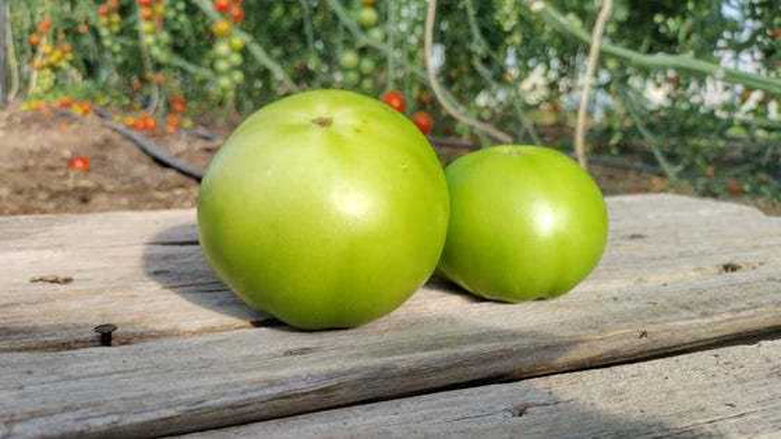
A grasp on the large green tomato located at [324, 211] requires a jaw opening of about 0.09 m.
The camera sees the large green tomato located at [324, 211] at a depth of 0.41 m.
